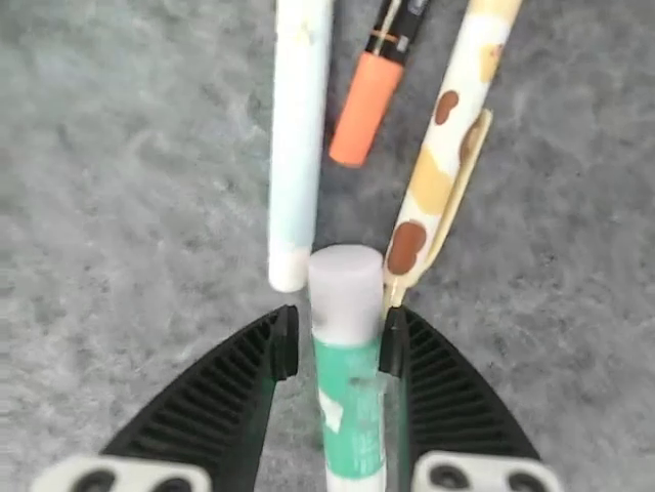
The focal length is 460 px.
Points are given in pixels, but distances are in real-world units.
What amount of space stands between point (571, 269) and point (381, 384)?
0.219 ft

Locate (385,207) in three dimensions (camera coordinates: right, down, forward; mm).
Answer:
(14, -11, 133)

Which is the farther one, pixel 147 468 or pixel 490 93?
pixel 490 93

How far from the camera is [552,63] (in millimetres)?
121

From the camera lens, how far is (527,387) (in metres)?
0.153

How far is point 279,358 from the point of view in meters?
0.116

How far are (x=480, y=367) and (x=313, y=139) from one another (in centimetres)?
9.1

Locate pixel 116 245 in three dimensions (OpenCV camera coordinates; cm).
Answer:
(-6.5, 0.0, 13.6)

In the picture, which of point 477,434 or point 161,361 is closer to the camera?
point 477,434

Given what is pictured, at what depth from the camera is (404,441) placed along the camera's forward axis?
8.6 cm

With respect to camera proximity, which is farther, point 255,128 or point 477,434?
point 255,128

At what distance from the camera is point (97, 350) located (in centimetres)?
14.7

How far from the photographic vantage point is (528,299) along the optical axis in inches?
5.62

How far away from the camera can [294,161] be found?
120 mm

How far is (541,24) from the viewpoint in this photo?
11.8 centimetres

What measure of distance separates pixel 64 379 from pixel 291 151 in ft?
0.353

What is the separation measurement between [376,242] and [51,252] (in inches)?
3.77

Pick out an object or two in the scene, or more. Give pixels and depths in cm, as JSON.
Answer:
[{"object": "white pen", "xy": [297, 123], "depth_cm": 11.6}, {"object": "green glue stick", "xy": [350, 410], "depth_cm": 13.3}]
